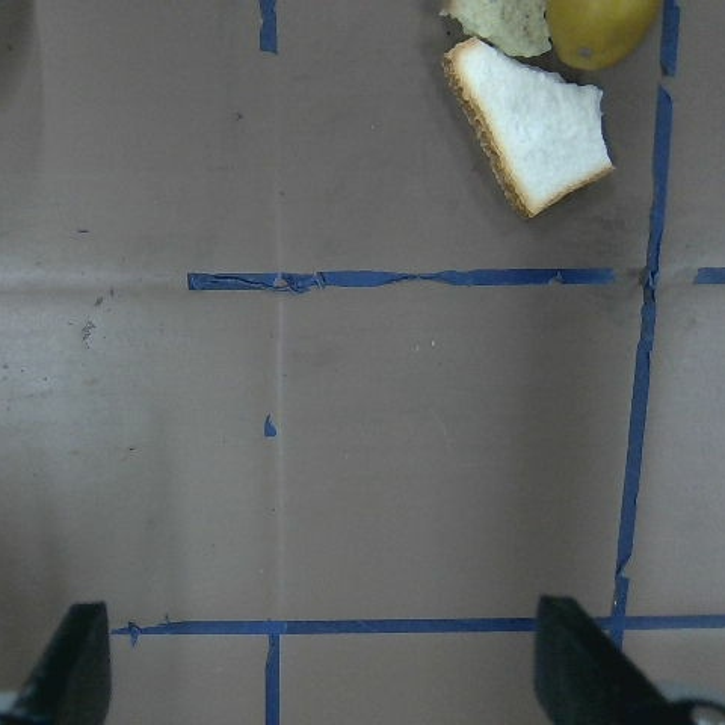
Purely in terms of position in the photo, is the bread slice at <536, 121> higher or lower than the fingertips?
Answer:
The bread slice at <536, 121> is higher in the photo.
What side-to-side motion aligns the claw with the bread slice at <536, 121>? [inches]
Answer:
Best guess: 5.7 inches right.
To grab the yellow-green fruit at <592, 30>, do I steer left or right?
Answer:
Right!
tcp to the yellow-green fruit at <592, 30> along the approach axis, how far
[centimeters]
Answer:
23.1 centimeters forward.
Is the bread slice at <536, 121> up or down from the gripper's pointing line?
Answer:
It's up in the gripper's frame.
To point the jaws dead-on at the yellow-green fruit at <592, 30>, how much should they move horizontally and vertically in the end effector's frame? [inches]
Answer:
Go 6.2 inches right and 8.2 inches up.
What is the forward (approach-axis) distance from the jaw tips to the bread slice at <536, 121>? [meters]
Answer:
0.269 meters more.
